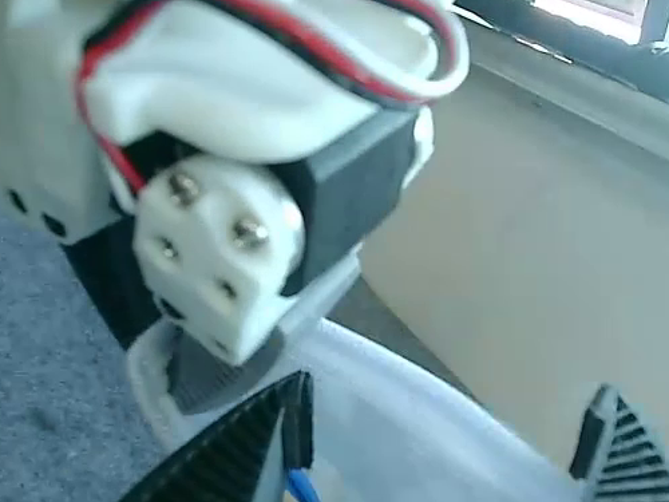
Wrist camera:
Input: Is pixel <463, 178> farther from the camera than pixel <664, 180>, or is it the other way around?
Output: Pixel <463, 178>.
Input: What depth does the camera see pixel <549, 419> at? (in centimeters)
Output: Approx. 45.5 centimeters.
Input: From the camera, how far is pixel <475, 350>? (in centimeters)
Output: Approx. 51.0 centimeters.
